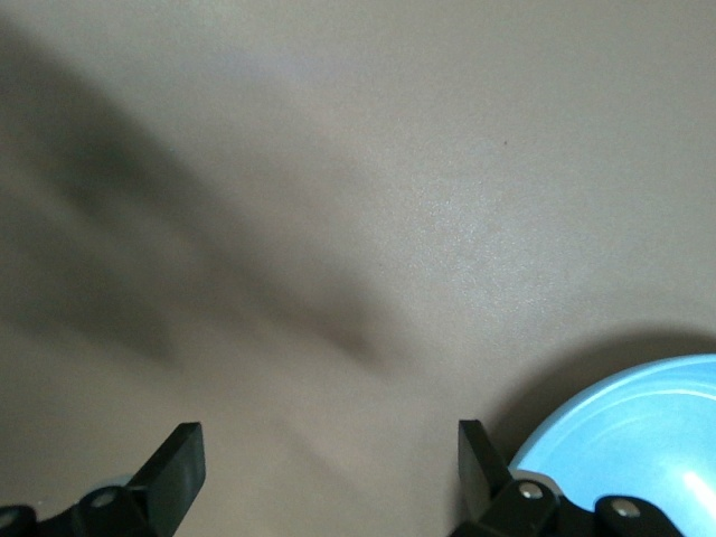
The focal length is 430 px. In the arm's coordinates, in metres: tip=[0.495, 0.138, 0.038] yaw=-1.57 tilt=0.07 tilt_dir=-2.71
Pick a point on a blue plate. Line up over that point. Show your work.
Blue plate: pixel (634, 435)
Spot straight below the gripper: (334, 379)
Gap right in the picture: about 0.146 m
Gap up in the picture: about -0.031 m
Picture right, in the arm's axes = (cos(yaw), sin(yaw)) = (cos(-1.57), sin(-1.57)) = (0.001, -1.000)
Picture up, in the arm's axes = (-sin(yaw), cos(yaw)) = (1.000, 0.001)
Move = gap right * picture right + gap up * picture up = 0.146 * (0.001, -1.000) + (-0.031) * (1.000, 0.001) = (-0.031, -0.146) m
Target = tip + move = (0.495, 0.138) + (-0.031, -0.146) = (0.464, -0.008) m
Distance to move = sqrt((-0.031)^2 + (-0.146)^2) = 0.149 m
Lined up to begin with (within 0.02 m)? 0.149 >= 0.02, so no
